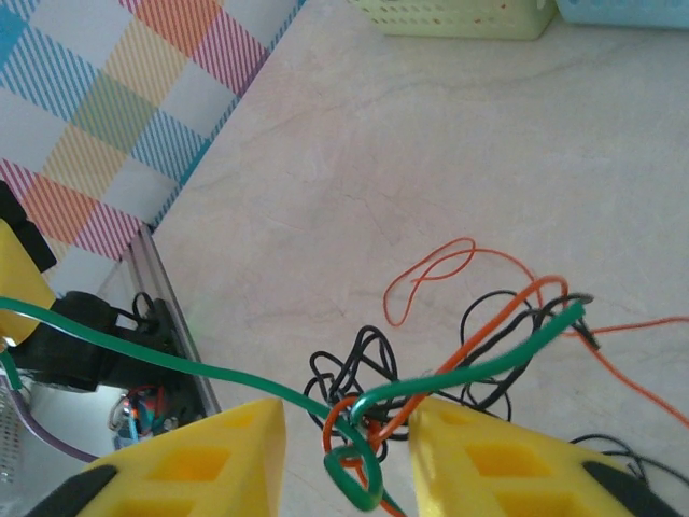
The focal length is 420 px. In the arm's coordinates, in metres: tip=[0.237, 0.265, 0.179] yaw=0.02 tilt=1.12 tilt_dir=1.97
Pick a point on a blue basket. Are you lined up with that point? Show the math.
Blue basket: at (640, 18)
Going straight down, the gripper lands at: (556, 465)
Offset right in the image: about 0.111 m
Offset up in the image: about 0.233 m
Image right, in the arm's axes = (cos(yaw), sin(yaw)) = (cos(0.02), sin(0.02)) = (1.000, 0.020)
Image up, in the arm's axes = (-sin(yaw), cos(yaw)) = (-0.020, 1.000)
Move = offset right * image right + offset up * image up = 0.111 * (1.000, 0.020) + 0.233 * (-0.020, 1.000) = (0.106, 0.235) m
Target = tip + move = (0.237, 0.265) + (0.106, 0.235) = (0.343, 0.500) m
Distance to move = sqrt(0.106^2 + 0.235^2) = 0.258 m
Lined up (within 0.02 m)? 0.258 >= 0.02, so no
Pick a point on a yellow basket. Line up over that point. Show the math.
Yellow basket: at (446, 18)
Going straight down, the gripper lands at: (556, 465)
Offset right in the image: about 0.007 m (measured parallel to the ground, though from here the point appears left of the landing spot)
Offset up in the image: about 0.326 m
Image right, in the arm's axes = (cos(yaw), sin(yaw)) = (cos(0.02), sin(0.02)) = (1.000, 0.020)
Image up, in the arm's axes = (-sin(yaw), cos(yaw)) = (-0.020, 1.000)
Move = offset right * image right + offset up * image up = 0.007 * (1.000, 0.020) + 0.326 * (-0.020, 1.000) = (0.000, 0.326) m
Target = tip + move = (0.237, 0.265) + (0.000, 0.326) = (0.237, 0.591) m
Distance to move = sqrt(0.000^2 + 0.326^2) = 0.326 m
Lined up to begin with (within 0.02 m)? 0.326 >= 0.02, so no
